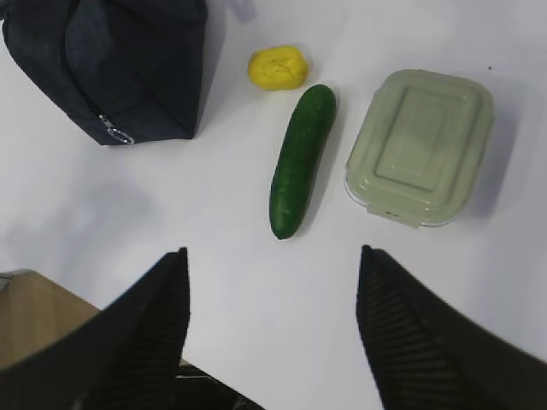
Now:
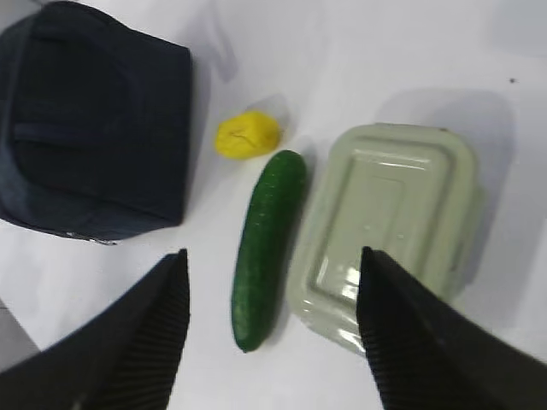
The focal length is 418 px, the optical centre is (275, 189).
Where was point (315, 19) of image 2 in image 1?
out of view
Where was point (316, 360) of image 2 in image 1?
[338, 243]
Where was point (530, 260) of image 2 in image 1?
[499, 174]
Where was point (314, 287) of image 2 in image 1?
[374, 173]
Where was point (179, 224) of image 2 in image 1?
[192, 138]
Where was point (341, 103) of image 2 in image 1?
[362, 60]
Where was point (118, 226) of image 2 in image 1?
[142, 124]
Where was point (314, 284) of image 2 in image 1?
[375, 170]
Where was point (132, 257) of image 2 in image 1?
[121, 165]
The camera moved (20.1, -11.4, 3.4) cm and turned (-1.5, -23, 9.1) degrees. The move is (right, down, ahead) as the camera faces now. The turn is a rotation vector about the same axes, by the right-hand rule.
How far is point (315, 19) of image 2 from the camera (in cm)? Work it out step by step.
In image 1: out of view, so can't triangulate
Depth by eye ≈ 42.8 cm
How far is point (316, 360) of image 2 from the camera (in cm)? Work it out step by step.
In image 1: (338, 243)
Lens distortion: small
With the camera's turn undone = (338, 243) rotated by (1.5, 23, -9.1) degrees = (539, 212)
Shift in x = 539 - 316 = 223 px
Pixels from centre = 539 - 275 = 264 px
Depth = (focal length × move right - pixels from centre × move ahead) / shift = (418 × 20.1 - 264 × 3.4) / 223 = (8401.8 - 897.6) / 223 = 7504.2 / 223 = 33.7 cm
